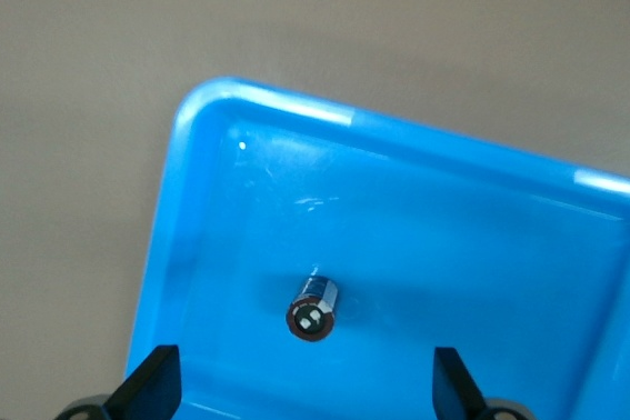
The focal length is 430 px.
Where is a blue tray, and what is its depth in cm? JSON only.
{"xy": [541, 266], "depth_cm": 29.0}
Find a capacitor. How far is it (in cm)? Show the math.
Pixel: (311, 310)
Endpoints: (294, 298), (334, 318)
Size in pixels = sqrt((334 - 294)**2 + (318 - 298)**2) = 45 px
True size ~ 2.7 cm
Distance = focal length * true size / size in pixels = 430 * 2.7 / 45 = 25.8 cm
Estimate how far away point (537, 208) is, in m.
0.285
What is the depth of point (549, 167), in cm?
25.3
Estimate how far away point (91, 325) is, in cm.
32.5
